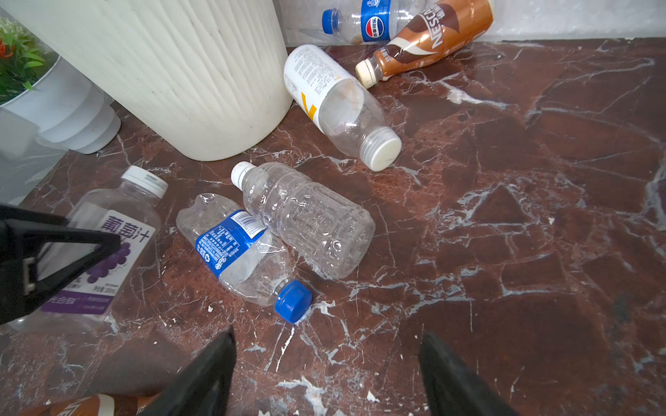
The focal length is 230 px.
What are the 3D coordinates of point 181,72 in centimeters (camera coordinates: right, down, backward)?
(-14.1, -12.7, -23.2)

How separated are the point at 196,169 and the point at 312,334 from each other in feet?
0.906

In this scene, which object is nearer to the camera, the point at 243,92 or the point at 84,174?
the point at 243,92

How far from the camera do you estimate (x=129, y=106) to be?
0.267 metres

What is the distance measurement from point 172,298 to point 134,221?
0.291 ft

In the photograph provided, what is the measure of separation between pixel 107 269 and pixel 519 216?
1.244ft

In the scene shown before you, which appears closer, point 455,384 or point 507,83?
point 455,384

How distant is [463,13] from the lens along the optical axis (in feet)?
0.879

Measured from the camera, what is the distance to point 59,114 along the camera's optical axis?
1.198ft

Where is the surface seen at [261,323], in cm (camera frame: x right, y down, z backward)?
(-6.0, 10.3, -22.5)

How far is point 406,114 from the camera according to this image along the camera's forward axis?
29.4cm

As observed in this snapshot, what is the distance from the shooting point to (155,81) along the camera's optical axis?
232mm

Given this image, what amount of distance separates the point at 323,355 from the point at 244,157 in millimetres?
256

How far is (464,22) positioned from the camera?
0.271m

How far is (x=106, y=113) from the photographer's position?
42.4 centimetres

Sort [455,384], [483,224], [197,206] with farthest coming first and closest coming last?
[197,206] → [483,224] → [455,384]

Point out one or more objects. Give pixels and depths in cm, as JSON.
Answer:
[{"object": "purple-label bottle", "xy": [128, 257], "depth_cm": 22.9}]

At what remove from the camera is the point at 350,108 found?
24.5cm
